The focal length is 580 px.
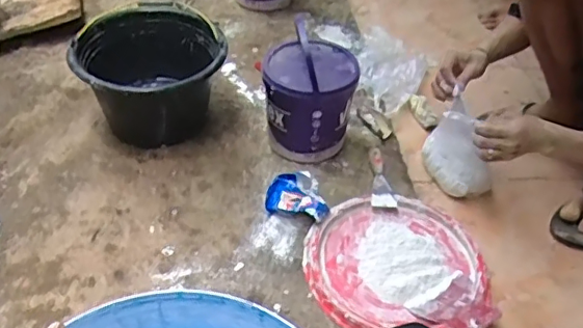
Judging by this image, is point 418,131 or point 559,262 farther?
point 418,131

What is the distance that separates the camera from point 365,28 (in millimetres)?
1652

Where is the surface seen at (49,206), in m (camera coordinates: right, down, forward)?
(-0.449, 0.078, 1.089)

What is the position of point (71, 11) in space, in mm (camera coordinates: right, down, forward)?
(-538, -372, 1432)

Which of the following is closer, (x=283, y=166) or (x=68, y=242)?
(x=68, y=242)

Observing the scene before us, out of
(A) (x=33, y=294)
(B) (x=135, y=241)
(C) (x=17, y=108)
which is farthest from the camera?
(C) (x=17, y=108)

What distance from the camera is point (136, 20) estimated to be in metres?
1.220

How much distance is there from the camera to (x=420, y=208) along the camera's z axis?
110.7 centimetres

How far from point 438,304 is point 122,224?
1.870 feet

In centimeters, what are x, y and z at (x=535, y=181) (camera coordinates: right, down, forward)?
(51.4, 3.6, 121.8)

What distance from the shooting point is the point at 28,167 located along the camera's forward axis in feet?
3.745

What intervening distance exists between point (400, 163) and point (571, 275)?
37.7cm

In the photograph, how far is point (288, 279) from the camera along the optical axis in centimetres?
98.9

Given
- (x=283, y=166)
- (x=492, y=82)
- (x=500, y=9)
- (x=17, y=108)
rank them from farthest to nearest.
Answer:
(x=500, y=9)
(x=492, y=82)
(x=17, y=108)
(x=283, y=166)

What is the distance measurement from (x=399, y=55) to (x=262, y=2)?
16.23 inches

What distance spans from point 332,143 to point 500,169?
0.393 meters

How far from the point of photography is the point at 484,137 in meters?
1.001

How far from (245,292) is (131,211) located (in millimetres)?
280

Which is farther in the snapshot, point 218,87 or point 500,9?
point 500,9

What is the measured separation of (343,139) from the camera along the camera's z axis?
1.192 meters

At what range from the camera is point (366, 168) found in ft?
3.849

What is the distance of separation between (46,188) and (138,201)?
18.4 centimetres

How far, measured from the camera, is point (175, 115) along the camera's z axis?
1128mm
